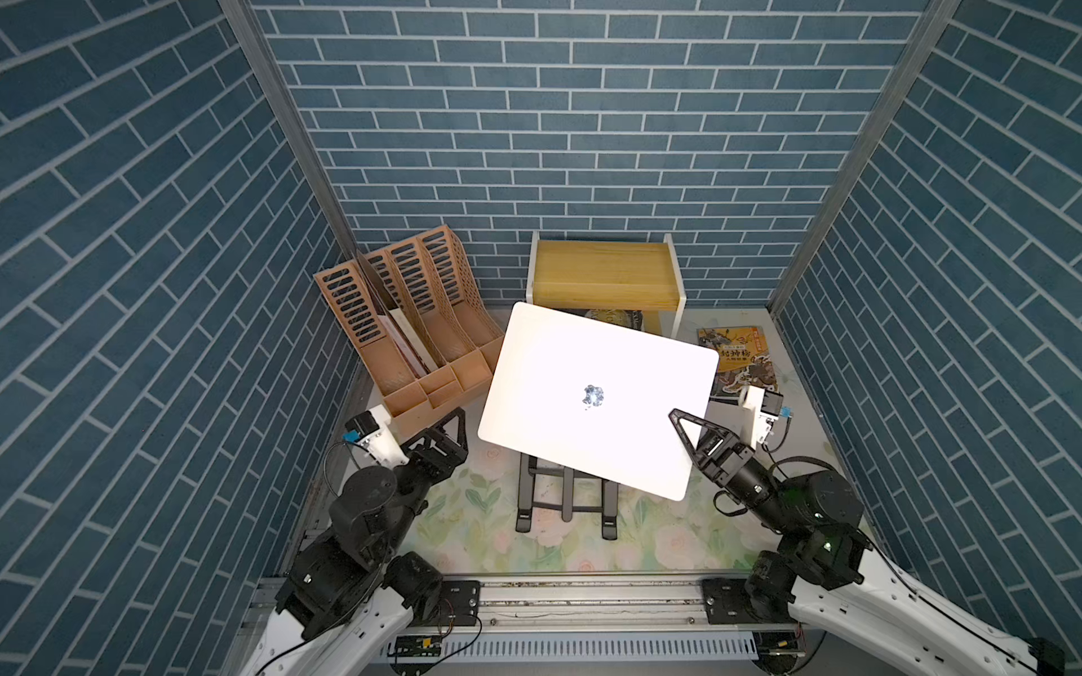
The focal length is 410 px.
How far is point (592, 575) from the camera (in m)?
0.788
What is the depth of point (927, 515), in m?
0.752
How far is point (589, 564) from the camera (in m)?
0.796
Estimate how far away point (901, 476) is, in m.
0.813
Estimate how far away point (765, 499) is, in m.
0.533
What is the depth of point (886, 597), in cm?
48.7
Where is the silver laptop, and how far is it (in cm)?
(595, 398), 58.9 cm
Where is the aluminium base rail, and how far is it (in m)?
(680, 611), 0.753 m
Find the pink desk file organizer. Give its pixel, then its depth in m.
(423, 328), 1.023 m
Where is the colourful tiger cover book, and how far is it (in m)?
(744, 361), 1.083 m
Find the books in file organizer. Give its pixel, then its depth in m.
(419, 364), 0.938 m
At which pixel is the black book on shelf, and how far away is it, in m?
(622, 316), 0.971 m
